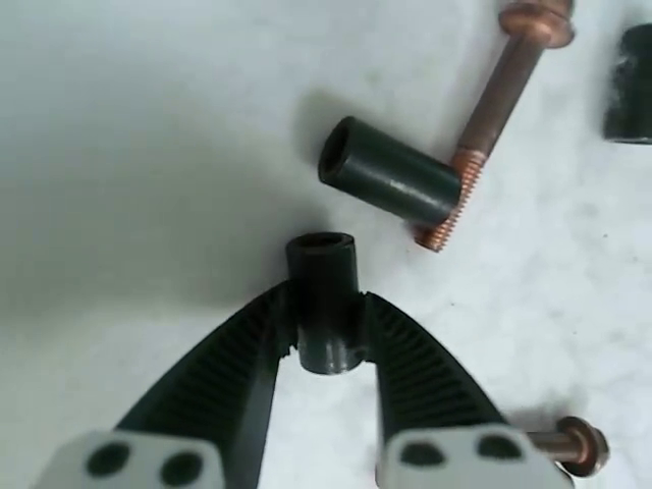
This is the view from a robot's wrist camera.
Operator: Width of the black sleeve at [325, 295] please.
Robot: around 1.8 cm
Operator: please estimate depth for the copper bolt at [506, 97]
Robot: around 13.7 cm
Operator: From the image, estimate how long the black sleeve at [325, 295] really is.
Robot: around 4.0 cm
